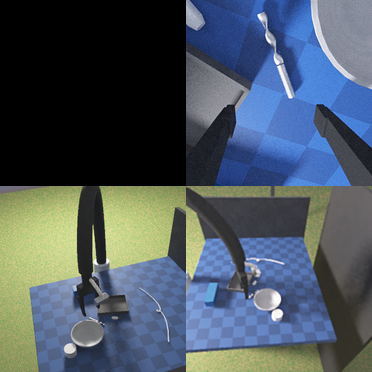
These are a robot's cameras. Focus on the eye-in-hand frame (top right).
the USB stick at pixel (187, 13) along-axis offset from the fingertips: 1 in
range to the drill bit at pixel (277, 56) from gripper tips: 2 in
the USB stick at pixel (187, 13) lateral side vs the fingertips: Left
